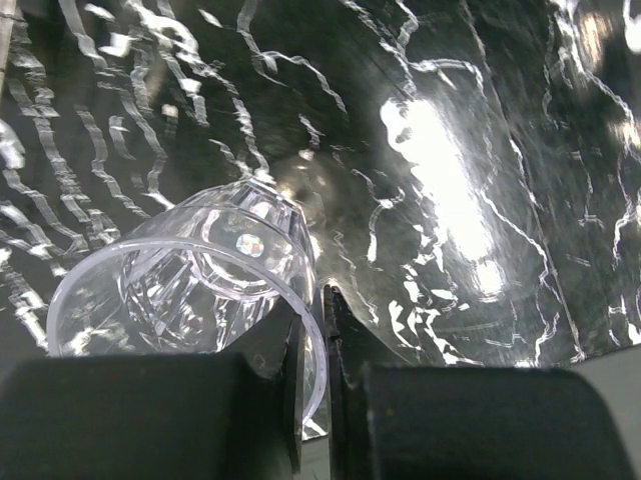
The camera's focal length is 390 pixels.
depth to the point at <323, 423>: 29.7 cm.
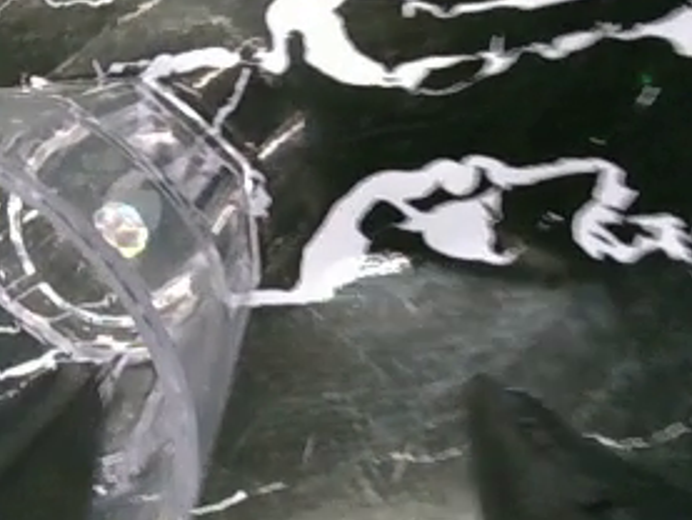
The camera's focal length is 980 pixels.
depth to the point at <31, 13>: 19.8 cm.
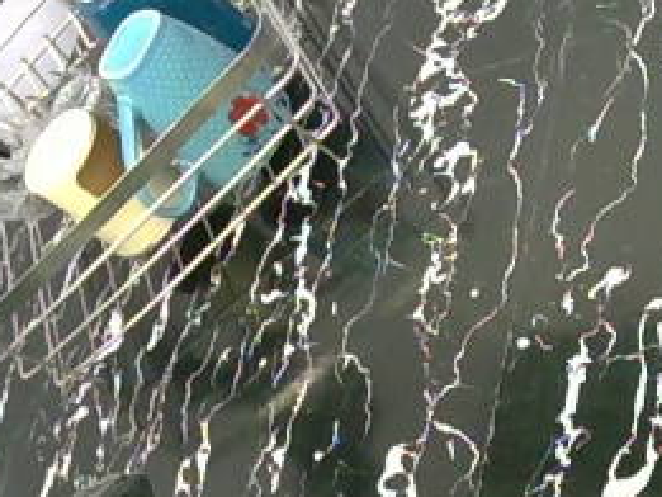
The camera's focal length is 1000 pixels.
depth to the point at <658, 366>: 43.8 cm.
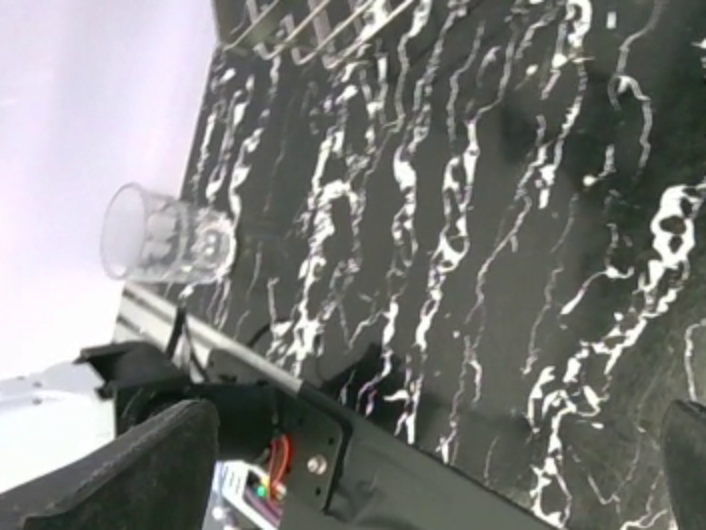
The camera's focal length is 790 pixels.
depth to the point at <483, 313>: 49.6 cm.
